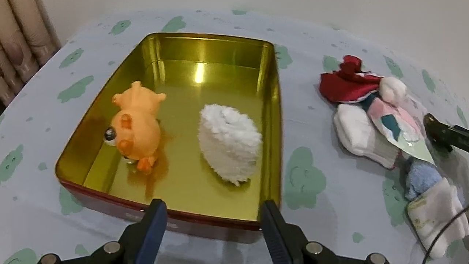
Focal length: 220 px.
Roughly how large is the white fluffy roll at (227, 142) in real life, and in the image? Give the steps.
True size ≈ 6.1 cm
Edge pixels: (221, 178), (234, 108)
Apparent size = √((234 − 221)² + (178 − 108)²) = 71 px
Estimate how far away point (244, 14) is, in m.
0.41
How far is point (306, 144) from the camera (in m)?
0.23
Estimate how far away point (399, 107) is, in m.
0.22
